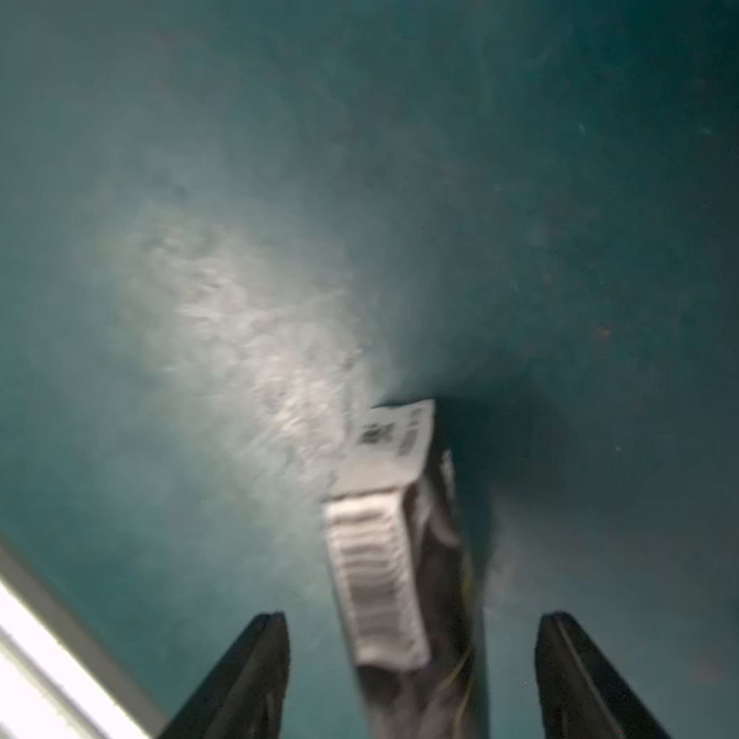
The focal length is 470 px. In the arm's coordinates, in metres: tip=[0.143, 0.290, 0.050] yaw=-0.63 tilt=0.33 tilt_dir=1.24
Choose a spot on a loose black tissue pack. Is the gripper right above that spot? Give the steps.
Loose black tissue pack: pixel (403, 549)
Where the gripper would land: (391, 653)
Gap right in the picture ~ 0.003 m
Gap up in the picture ~ 0.027 m
Picture right, in the arm's axes = (cos(yaw), sin(yaw)) = (cos(-0.63), sin(-0.63)) = (0.808, -0.589)
Picture up, in the arm's axes = (-sin(yaw), cos(yaw)) = (0.589, 0.808)
Move = gap right * picture right + gap up * picture up = 0.003 * (0.808, -0.589) + 0.027 * (0.589, 0.808) = (0.018, 0.020) m
Goal = tip + move = (0.143, 0.290) + (0.018, 0.020) = (0.161, 0.310) m
Distance to move = sqrt(0.018**2 + 0.020**2) = 0.027 m
Lined up (within 0.02 m)? 0.027 >= 0.02, so no
